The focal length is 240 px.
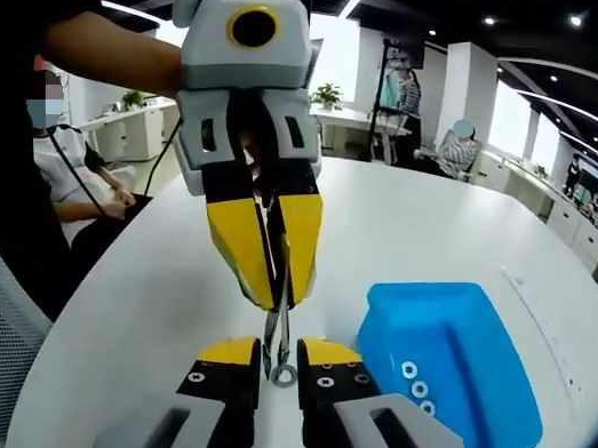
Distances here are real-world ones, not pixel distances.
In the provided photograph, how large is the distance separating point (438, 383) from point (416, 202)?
381 millimetres

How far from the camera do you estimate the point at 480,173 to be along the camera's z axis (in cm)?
269.1

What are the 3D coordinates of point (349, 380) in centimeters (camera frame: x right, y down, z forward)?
(1.9, 5.4, 7.0)

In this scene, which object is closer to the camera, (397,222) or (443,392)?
(443,392)

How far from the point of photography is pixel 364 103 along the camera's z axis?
3759 millimetres

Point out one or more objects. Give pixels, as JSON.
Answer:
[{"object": "tweezers", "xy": [277, 334]}]

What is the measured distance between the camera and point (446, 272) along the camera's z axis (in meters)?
0.272

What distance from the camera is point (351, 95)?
3733 mm

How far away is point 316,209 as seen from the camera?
11.6cm

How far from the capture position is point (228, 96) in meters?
0.120

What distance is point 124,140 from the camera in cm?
258.6

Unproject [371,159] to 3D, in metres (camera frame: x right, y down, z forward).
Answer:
(0.705, -0.627, 2.227)

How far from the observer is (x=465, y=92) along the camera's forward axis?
2748 mm

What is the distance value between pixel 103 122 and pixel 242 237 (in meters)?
2.847

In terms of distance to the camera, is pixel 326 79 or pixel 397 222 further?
pixel 326 79

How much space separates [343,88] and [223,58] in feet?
14.067

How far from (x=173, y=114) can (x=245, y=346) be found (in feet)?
13.490

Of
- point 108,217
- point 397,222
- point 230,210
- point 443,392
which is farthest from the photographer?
point 108,217
